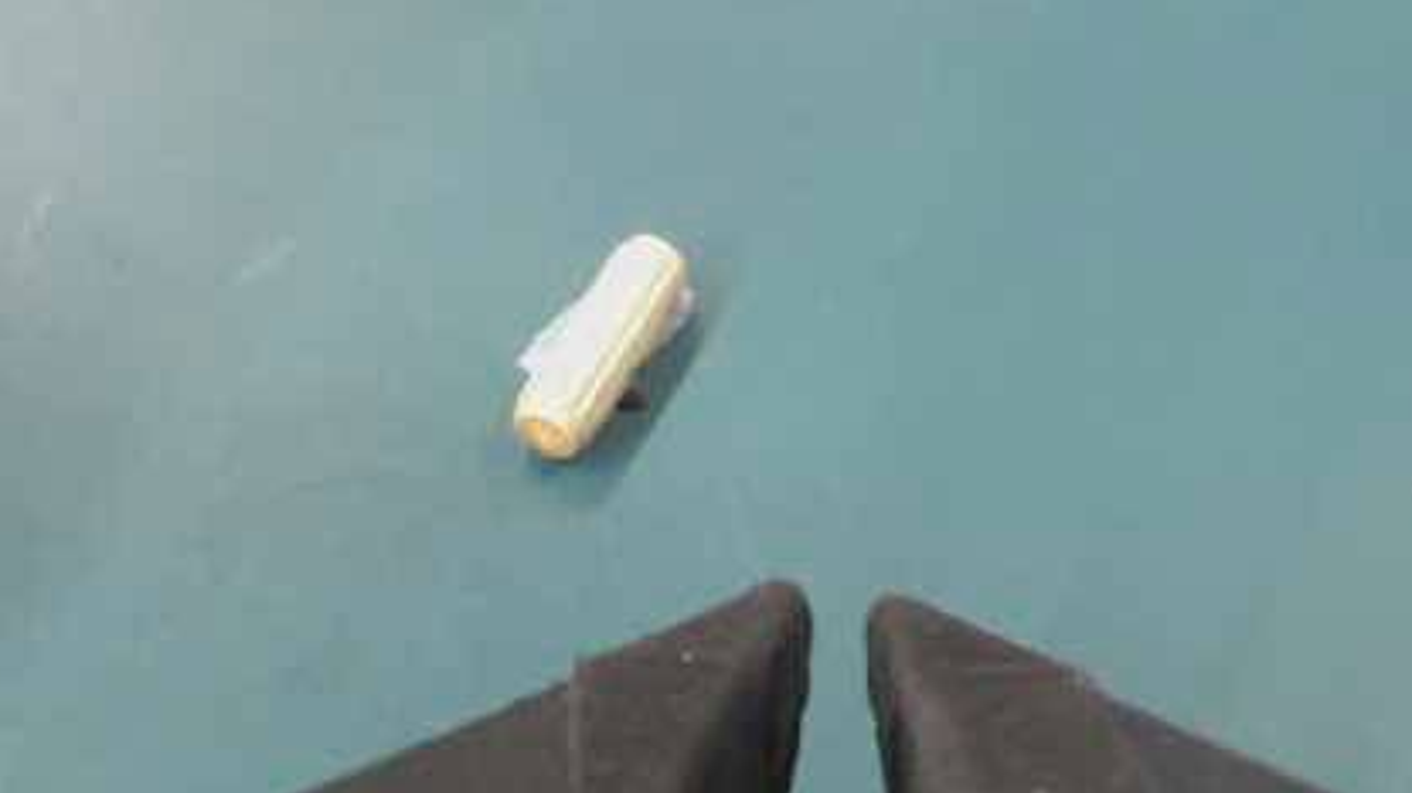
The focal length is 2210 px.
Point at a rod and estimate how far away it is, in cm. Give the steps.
Pixel: (597, 342)
Edge pixels: (559, 315), (638, 374)
Size in pixels = √((638 - 559)² + (374 - 315)²) = 99 px
Actual size ≈ 1.0 cm
Distance = focal length × actual size / size in pixels = 2210 × 1.0 / 99 = 22.3 cm
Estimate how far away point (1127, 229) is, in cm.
25.1
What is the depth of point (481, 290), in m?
0.237
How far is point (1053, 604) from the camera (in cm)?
22.5
